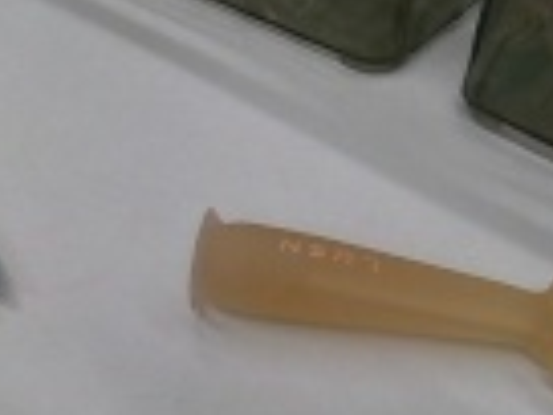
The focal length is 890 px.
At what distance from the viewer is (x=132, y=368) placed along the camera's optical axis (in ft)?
0.560

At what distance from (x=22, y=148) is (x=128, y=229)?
0.042 meters

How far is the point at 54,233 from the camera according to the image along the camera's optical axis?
0.198 meters

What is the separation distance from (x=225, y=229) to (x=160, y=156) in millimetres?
46

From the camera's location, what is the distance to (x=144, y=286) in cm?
18.7

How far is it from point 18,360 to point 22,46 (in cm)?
11.5

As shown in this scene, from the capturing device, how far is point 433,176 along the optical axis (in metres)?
0.217

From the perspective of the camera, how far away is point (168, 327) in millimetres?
179

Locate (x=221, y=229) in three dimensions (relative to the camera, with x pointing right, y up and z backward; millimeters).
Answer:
(-12, -5, -181)

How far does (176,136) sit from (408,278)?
0.077 m

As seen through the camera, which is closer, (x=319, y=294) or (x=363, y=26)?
(x=319, y=294)

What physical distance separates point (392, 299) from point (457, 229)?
0.115 feet

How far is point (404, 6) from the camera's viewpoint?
0.779 feet

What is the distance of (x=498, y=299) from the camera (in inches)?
7.03

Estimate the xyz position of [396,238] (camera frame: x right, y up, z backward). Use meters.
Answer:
(0.026, -0.007, -0.201)

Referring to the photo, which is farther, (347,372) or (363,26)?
(363,26)

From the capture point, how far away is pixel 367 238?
20.1 centimetres

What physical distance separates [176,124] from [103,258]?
0.165 feet

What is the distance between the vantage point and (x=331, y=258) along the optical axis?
178 millimetres

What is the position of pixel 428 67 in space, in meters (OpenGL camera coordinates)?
(0.040, 0.037, -0.250)
